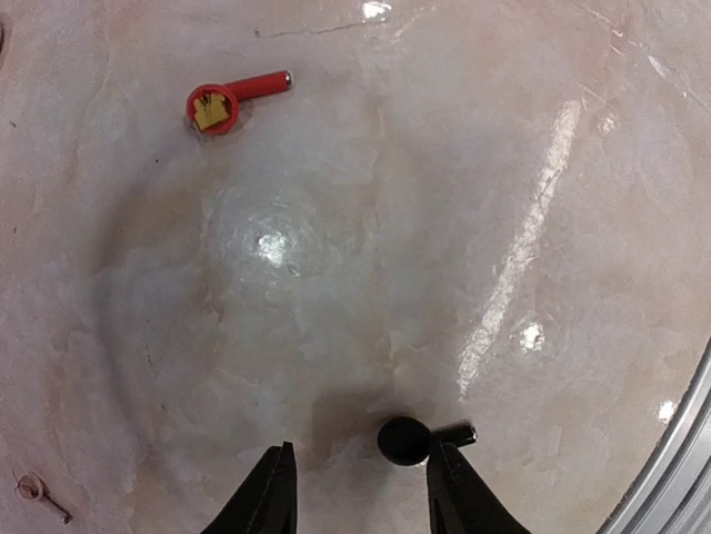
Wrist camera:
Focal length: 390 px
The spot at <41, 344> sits 0.121 m from the camera.
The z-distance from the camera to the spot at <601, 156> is 0.106 m.
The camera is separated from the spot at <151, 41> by 0.108 m.
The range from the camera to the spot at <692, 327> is 0.110 m.
